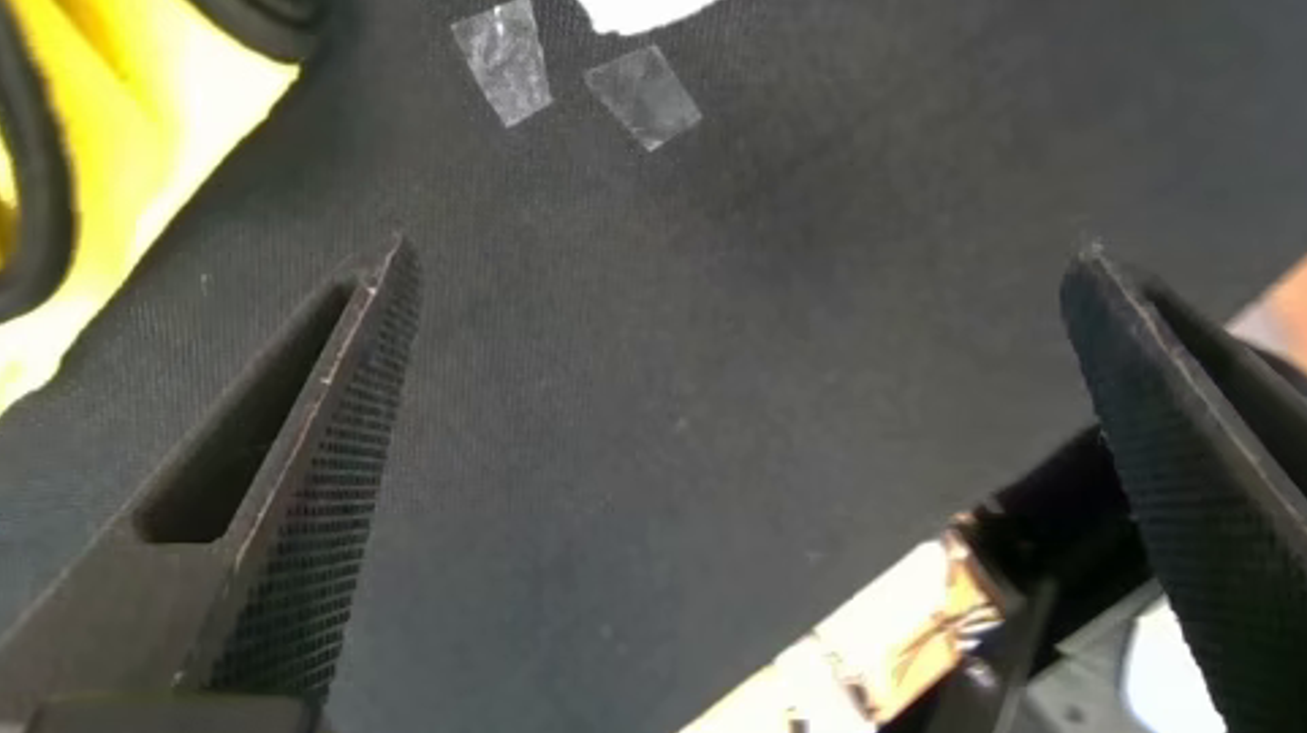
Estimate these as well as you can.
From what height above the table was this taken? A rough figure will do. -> 234 mm
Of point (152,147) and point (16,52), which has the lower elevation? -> point (152,147)
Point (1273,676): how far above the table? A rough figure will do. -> 181 mm
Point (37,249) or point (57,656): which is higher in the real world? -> point (57,656)
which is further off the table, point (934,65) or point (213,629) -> point (213,629)
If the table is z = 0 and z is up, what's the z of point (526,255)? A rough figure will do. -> 0 mm
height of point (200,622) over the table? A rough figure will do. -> 175 mm
